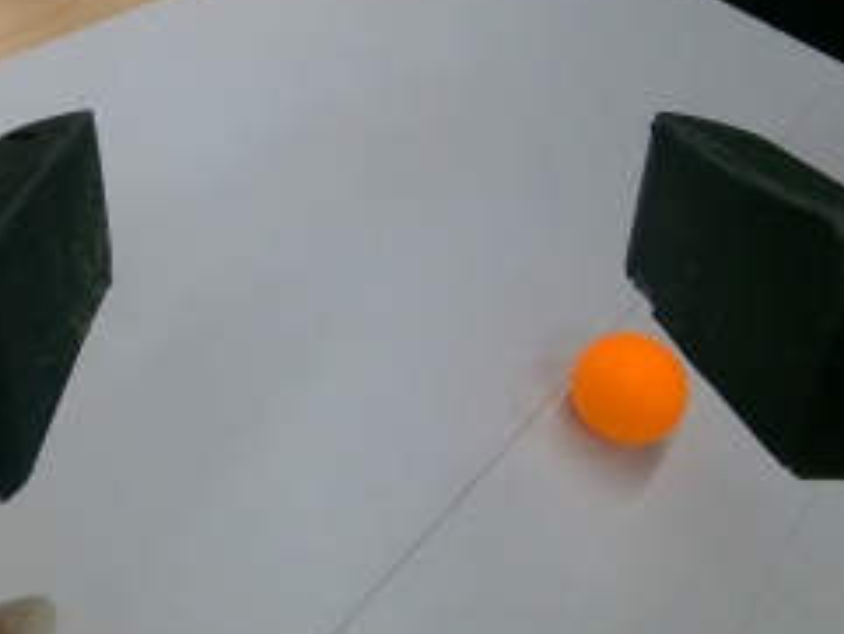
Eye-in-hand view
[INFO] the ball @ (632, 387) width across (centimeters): 4.0
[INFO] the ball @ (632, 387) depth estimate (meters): 0.264
